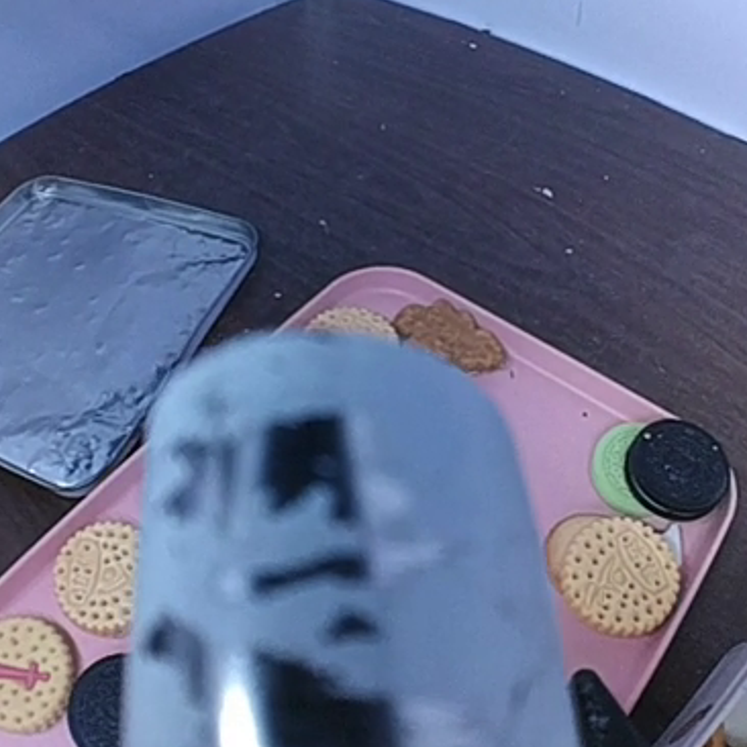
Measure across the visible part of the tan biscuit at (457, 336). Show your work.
Actual span ≈ 5.6 cm
Endpoints: (402, 309), (504, 360)
Span in pixels = √((504 - 402)² + (360 - 309)²) = 114 px
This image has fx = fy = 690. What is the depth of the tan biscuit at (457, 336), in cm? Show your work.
Depth = focal length × actual span / span in pixels = 690 × 5.6 / 114 = 33.9 cm
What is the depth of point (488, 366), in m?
0.320
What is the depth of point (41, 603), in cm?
23.5
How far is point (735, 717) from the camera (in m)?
0.194
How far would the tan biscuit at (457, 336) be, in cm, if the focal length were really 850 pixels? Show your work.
Depth = focal length × actual span / span in pixels = 850 × 5.6 / 114 = 41.8 cm
